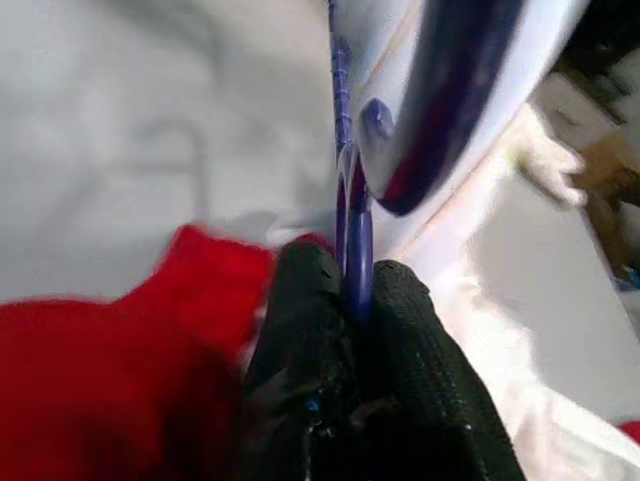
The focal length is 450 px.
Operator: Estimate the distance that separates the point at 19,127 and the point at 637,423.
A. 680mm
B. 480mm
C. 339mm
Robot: B
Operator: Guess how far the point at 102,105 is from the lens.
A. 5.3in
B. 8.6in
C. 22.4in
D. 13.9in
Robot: B
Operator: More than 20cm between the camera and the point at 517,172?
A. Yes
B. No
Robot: A
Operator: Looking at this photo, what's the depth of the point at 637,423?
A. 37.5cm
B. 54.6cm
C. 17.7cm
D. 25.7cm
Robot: A
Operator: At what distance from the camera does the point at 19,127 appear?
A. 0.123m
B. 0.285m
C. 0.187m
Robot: C
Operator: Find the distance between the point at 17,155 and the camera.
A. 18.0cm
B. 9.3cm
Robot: A
